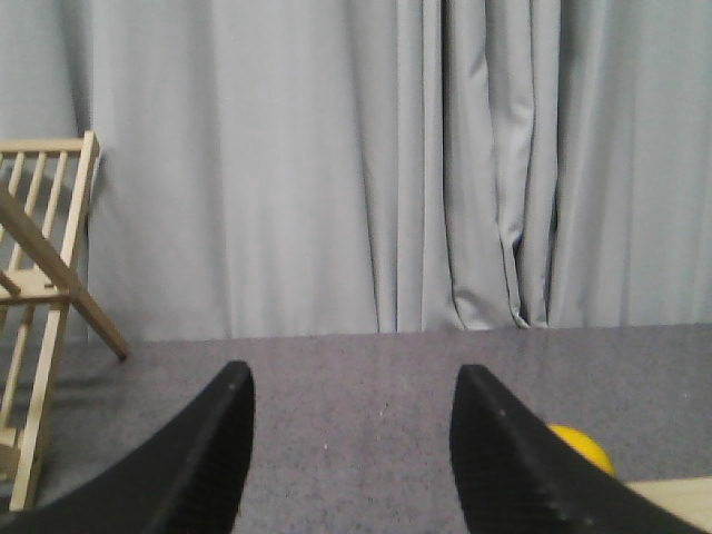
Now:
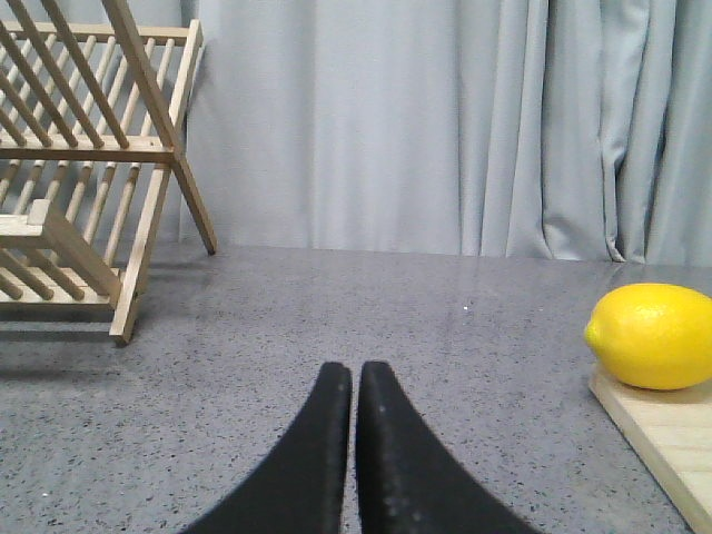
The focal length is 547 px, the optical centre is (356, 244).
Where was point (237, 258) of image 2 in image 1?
[151, 364]
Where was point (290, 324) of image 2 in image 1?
hidden
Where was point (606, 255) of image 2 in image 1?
[513, 323]
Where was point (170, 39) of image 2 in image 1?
[63, 152]
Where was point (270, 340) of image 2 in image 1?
hidden
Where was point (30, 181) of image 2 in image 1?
out of view
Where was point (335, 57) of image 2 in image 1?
[241, 150]
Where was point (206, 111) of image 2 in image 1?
[108, 214]
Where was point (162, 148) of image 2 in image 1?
[57, 291]
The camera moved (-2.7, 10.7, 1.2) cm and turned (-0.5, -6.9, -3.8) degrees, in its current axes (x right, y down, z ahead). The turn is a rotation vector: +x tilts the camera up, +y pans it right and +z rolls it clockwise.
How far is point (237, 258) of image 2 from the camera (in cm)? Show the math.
Match in image 1: (151, 364)
Lens distortion: small
With the camera's turn undone = (151, 364) rotated by (0.5, 6.9, 3.8) degrees = (217, 343)
Shift in y = 343 − 258 = 85 px
Pixels from centre = 343 − 244 = 99 px
Depth = (focal length × move down − pixels from centre × move ahead) / shift = (547 × 10.7 − 99 × 1.2) / 85 = (5852.9 − 118.8) / 85 = 5734.1 / 85 = 67.5 cm
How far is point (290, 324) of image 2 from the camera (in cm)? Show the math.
Match in image 1: hidden, so can't triangulate
Depth by eye ≈ 48.0 cm
